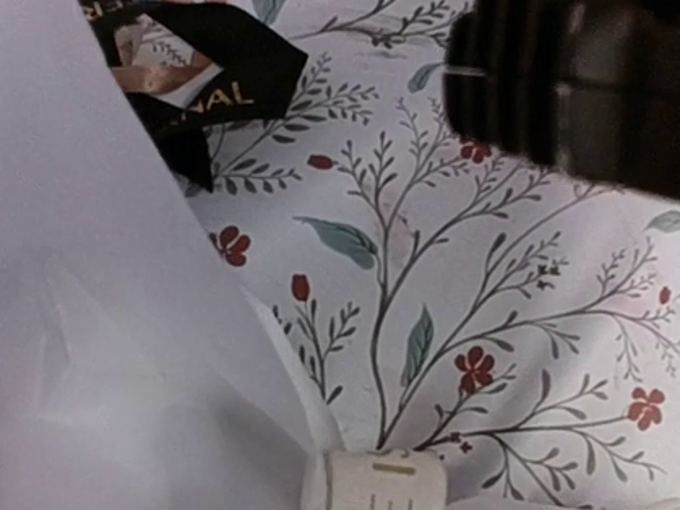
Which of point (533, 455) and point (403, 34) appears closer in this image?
point (533, 455)

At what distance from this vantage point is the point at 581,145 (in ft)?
0.109

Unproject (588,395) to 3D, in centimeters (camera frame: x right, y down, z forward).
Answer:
(9.2, 5.1, 18.5)

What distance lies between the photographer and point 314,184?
0.665ft

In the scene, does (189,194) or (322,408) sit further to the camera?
(189,194)

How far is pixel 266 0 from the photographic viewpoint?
9.16 inches

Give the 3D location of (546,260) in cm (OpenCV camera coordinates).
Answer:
(7.9, 0.1, 20.2)

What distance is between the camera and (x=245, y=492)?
0.159m

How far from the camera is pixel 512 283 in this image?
19.7 centimetres

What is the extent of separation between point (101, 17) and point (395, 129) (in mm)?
128

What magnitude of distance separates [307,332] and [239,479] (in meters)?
0.054

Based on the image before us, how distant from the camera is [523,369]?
18.6 centimetres

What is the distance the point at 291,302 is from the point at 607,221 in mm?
133

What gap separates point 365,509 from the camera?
97 mm

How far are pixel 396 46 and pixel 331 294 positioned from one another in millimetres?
115

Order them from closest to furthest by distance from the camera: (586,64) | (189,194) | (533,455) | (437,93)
(586,64)
(533,455)
(189,194)
(437,93)

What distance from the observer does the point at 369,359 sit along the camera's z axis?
0.600 feet
